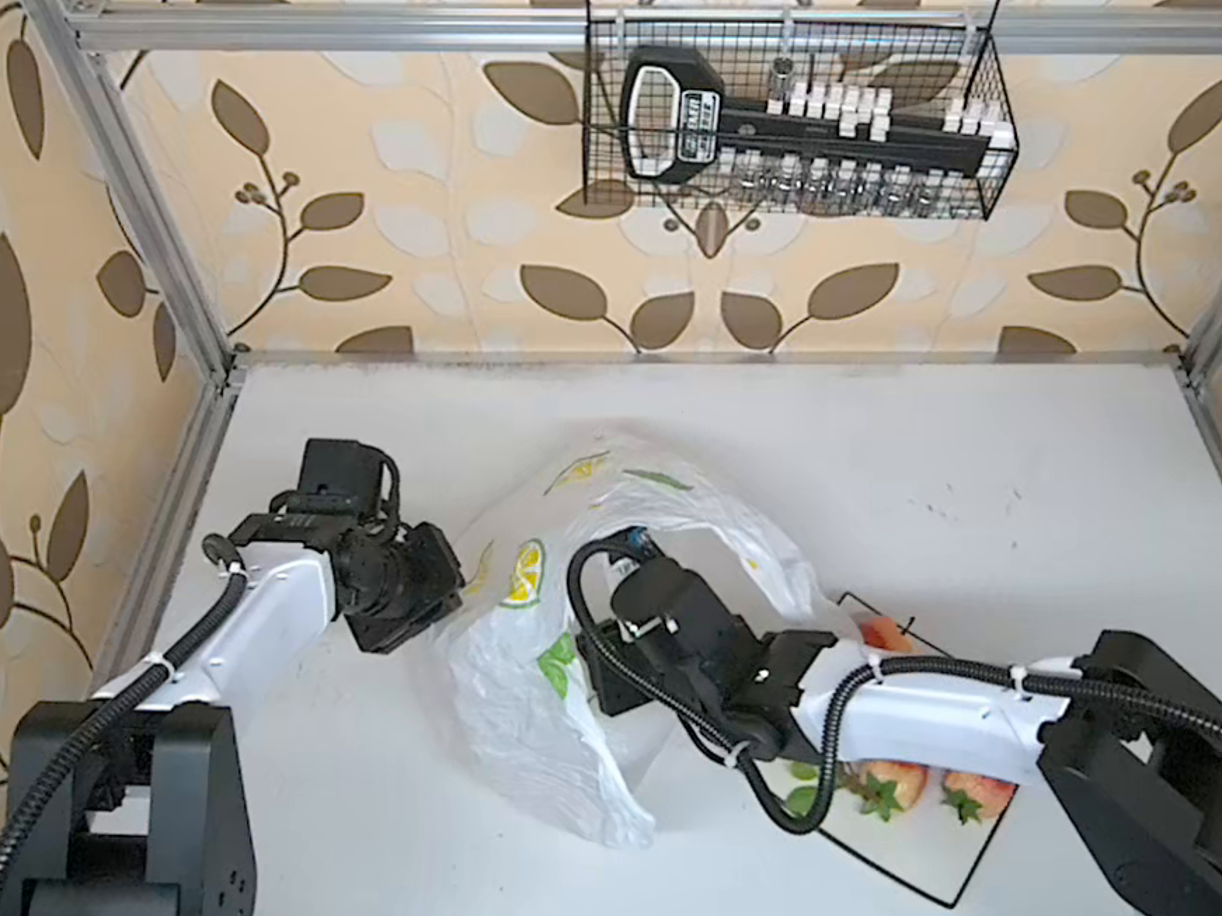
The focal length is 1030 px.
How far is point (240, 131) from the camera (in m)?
1.042
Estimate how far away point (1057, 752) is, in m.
0.495
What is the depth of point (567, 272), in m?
1.178
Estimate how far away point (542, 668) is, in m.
0.748
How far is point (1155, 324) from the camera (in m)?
1.230
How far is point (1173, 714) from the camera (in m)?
0.467
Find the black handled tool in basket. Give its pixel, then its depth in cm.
(678, 124), 86.2 cm
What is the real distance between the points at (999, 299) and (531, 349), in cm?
55.8
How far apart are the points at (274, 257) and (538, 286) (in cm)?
29.6
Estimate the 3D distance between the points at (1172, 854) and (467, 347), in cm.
96.0
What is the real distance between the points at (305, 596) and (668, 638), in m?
0.236
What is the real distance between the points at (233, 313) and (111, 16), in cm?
36.9
